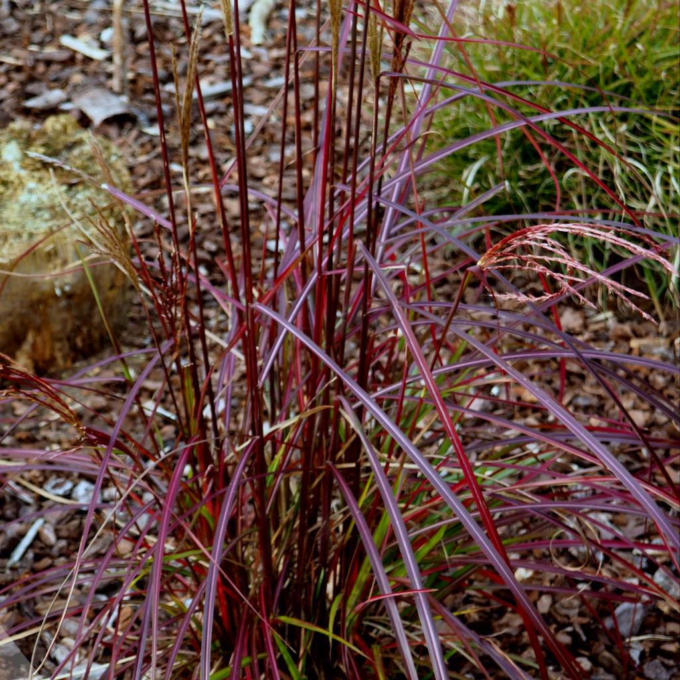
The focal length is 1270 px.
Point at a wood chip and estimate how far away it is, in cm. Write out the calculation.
Location: (101, 105)
Endpoints: (72, 100), (131, 111)
Apparent span = √((131 - 72)² + (111 - 100)²) = 60 px
True span ≈ 8.0 cm
Distance from the camera = focal length · true span / apparent span = 1270 · 8.0 / 60 = 169.3 cm
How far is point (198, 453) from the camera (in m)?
1.00
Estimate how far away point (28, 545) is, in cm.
119.2
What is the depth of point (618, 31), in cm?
142.0
